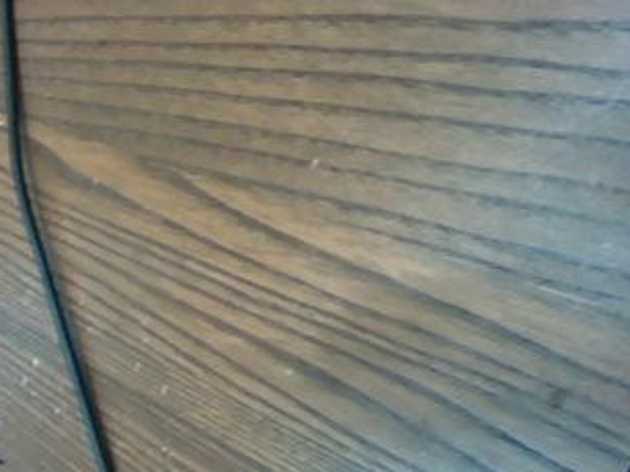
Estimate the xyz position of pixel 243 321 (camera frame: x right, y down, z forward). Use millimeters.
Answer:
(-20, 24, 186)

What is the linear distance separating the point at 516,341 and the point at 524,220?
0.087ft

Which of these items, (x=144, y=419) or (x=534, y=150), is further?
(x=144, y=419)

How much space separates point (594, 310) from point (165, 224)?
12.1cm

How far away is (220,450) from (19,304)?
0.331ft

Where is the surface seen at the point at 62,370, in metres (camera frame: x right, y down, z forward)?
(-0.089, 0.047, 0.230)

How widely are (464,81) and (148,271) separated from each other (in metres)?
0.111

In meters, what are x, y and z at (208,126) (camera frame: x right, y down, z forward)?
(-0.030, -0.031, 0.188)

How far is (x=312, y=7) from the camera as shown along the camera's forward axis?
167 mm

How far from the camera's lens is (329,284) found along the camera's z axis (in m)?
0.171

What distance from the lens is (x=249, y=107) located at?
0.180m

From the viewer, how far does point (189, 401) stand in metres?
0.200

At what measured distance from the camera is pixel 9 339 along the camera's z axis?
246mm

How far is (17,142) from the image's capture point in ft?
0.764

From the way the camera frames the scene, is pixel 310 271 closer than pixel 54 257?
Yes

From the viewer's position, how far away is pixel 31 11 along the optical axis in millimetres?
225

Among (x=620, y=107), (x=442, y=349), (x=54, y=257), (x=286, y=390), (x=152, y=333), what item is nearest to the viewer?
(x=620, y=107)

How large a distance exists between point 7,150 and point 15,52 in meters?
0.035

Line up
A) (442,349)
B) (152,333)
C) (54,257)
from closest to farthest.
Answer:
(442,349)
(152,333)
(54,257)

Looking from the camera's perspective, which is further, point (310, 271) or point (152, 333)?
point (152, 333)

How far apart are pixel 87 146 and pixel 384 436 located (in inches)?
5.15

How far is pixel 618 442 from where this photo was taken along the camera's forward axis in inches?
5.39

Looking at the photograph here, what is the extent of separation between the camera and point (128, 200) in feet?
0.680
